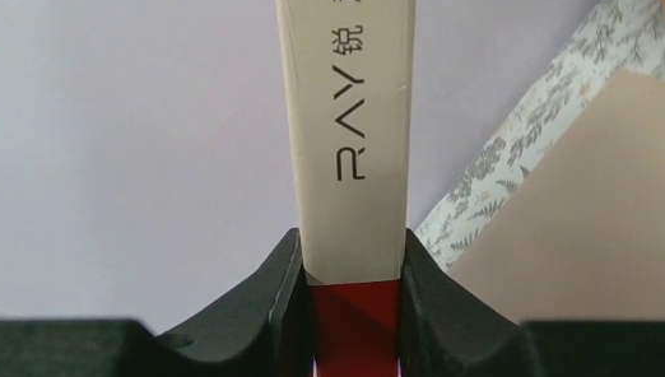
Query: is pixel (657, 213) further away than 67 centimetres from cam
Result: no
Query: Check: pixel (207, 299) nearer than 70 centimetres to camera?
Result: yes
Query: Depth reading at pixel (133, 8)? Tell me briefly.
Result: 45.2 centimetres.
Query: the depth at pixel (82, 108)? Tell me briefly.
Result: Maybe 47.6 centimetres.
